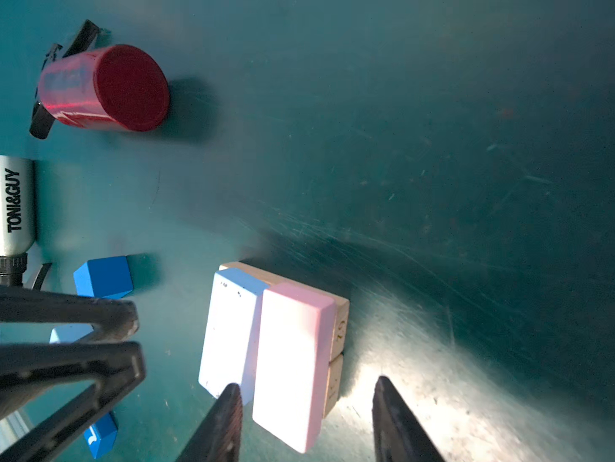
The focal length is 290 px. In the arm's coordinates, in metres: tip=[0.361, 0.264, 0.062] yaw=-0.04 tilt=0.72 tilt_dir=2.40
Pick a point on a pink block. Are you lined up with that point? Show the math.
Pink block: pixel (298, 314)
Spot straight below the gripper: (343, 354)
Offset right in the image ≈ -0.012 m
Offset up in the image ≈ 0.020 m
Image right, in the arm's axes = (cos(yaw), sin(yaw)) = (cos(-0.04), sin(-0.04)) = (0.999, -0.040)
Image up, in the arm's axes = (-sin(yaw), cos(yaw)) = (0.040, 0.999)
Move = offset right * image right + offset up * image up = -0.012 * (0.999, -0.040) + 0.020 * (0.040, 0.999) = (-0.011, 0.020) m
Goal = tip + move = (0.361, 0.264) + (-0.011, 0.020) = (0.350, 0.284) m
Length of the move = sqrt((-0.011)^2 + 0.020^2) = 0.023 m
Lined up (within 0.02 m)? 0.023 >= 0.02, so no
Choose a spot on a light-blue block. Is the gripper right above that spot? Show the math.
Light-blue block: pixel (103, 276)
Spot straight below the gripper: (343, 354)
Offset right in the image ≈ -0.204 m
Offset up in the image ≈ 0.017 m
Image right, in the arm's axes = (cos(yaw), sin(yaw)) = (cos(-0.04), sin(-0.04)) = (0.999, -0.040)
Image up, in the arm's axes = (-sin(yaw), cos(yaw)) = (0.040, 0.999)
Move = offset right * image right + offset up * image up = -0.204 * (0.999, -0.040) + 0.017 * (0.040, 0.999) = (-0.203, 0.025) m
Goal = tip + move = (0.361, 0.264) + (-0.203, 0.025) = (0.158, 0.289) m
Length of the move = sqrt((-0.203)^2 + 0.025^2) = 0.205 m
Lined up (within 0.02 m)? 0.205 >= 0.02, so no
